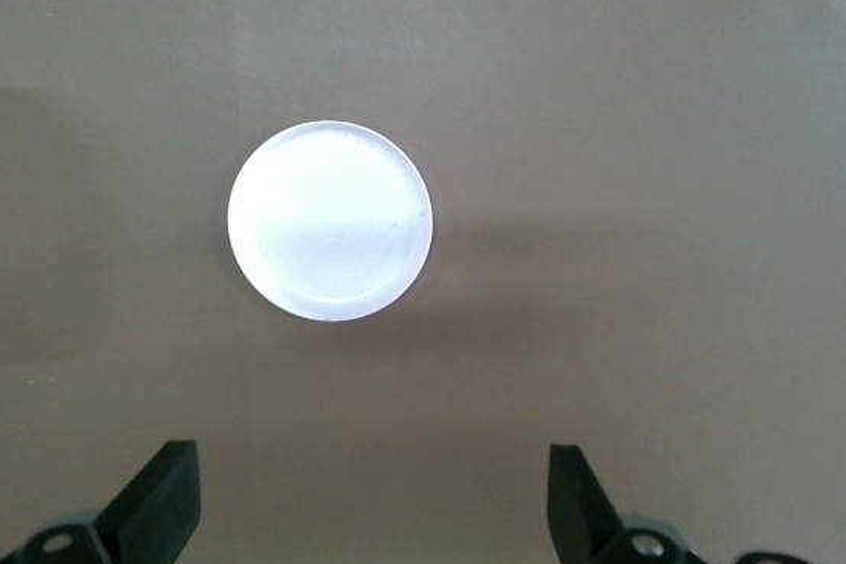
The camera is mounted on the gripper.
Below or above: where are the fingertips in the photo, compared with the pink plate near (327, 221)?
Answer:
Below.
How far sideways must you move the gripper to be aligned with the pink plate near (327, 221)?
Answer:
7.2 cm left.
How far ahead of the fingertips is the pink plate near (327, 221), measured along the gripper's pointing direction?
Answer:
40.1 cm.
